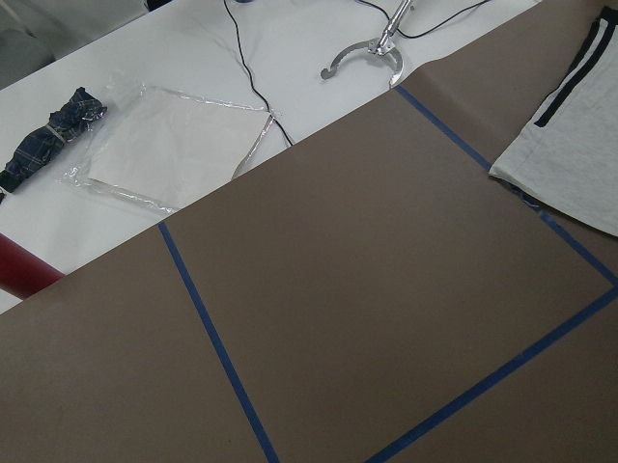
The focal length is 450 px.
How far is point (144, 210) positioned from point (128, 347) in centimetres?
30.3

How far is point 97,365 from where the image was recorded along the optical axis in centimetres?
53.9

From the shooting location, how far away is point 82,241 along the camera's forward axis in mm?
770

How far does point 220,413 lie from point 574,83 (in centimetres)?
62.5

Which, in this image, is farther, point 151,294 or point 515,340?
point 151,294

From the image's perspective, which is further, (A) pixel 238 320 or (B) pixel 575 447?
(A) pixel 238 320

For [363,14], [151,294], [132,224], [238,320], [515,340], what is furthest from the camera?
[363,14]

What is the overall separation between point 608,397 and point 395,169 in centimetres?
34.6

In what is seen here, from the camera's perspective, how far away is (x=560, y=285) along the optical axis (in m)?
0.486

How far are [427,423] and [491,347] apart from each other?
103 mm

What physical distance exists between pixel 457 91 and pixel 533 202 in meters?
0.209

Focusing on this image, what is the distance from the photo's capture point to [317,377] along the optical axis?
1.589 feet

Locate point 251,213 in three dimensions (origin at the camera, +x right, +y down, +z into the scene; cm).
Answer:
(-7.8, -2.8, 60.9)

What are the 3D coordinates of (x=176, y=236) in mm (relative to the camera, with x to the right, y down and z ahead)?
(-182, 4, 613)

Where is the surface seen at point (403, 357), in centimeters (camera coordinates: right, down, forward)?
(10.0, 13.1, 47.8)

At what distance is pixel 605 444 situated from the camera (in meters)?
0.407

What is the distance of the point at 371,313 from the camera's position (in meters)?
0.509

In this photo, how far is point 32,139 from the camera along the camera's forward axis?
2.800 ft

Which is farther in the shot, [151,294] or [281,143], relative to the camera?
[281,143]

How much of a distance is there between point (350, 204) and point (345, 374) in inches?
8.62

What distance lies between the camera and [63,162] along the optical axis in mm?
874

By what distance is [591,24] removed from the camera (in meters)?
0.670

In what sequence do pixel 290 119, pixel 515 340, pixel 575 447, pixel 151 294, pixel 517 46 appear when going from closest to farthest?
pixel 575 447, pixel 515 340, pixel 151 294, pixel 517 46, pixel 290 119
